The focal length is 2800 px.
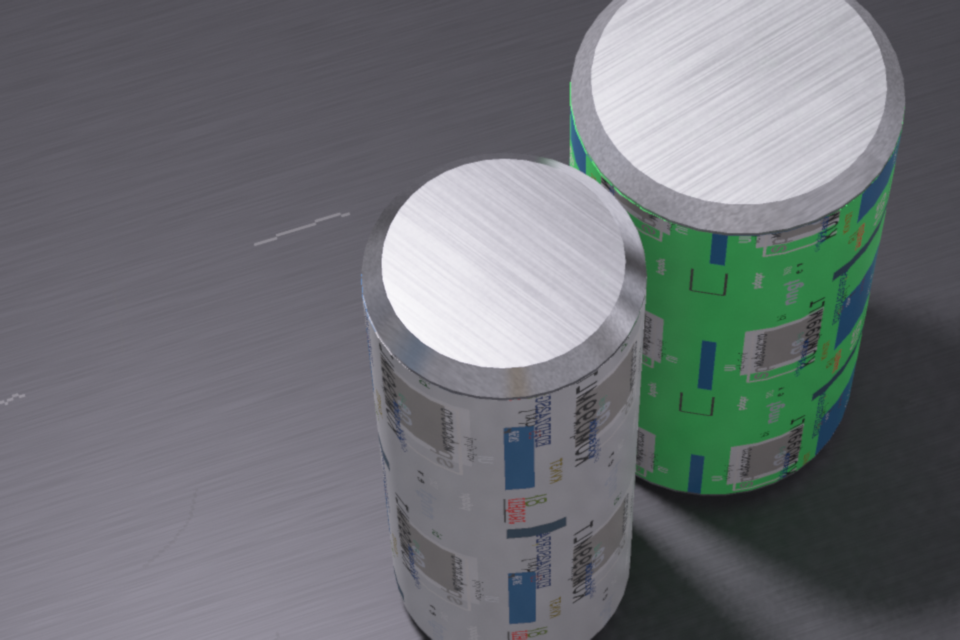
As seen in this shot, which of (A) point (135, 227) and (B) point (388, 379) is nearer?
(B) point (388, 379)

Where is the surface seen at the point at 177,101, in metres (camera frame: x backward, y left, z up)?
(-0.698, 0.075, 0.054)

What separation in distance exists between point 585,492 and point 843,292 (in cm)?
7.1

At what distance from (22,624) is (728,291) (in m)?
0.18

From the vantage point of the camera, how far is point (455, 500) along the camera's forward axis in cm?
54.8

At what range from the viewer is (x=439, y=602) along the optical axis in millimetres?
597

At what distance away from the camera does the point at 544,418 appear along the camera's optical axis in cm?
51.6

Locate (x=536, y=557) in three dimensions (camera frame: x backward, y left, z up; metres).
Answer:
(-0.568, -0.011, -0.048)

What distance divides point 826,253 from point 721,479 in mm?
91

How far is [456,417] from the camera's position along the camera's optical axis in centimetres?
51.7

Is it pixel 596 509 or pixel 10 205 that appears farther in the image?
pixel 10 205

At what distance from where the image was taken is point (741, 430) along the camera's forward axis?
23.97 inches

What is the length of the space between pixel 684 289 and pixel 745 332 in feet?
0.06

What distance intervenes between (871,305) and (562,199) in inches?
6.40

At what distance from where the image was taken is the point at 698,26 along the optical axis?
55.7 centimetres

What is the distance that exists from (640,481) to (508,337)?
5.59 inches

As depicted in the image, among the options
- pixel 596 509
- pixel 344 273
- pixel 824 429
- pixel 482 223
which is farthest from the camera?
pixel 344 273

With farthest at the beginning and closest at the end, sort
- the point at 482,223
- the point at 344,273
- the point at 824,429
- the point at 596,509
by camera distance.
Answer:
the point at 344,273
the point at 824,429
the point at 596,509
the point at 482,223

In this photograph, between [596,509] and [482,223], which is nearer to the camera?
[482,223]

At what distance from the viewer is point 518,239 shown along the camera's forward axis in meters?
0.52

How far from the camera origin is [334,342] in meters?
0.66

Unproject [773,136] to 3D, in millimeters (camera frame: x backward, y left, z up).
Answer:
(-543, -57, 36)

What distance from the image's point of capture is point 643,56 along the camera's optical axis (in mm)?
553
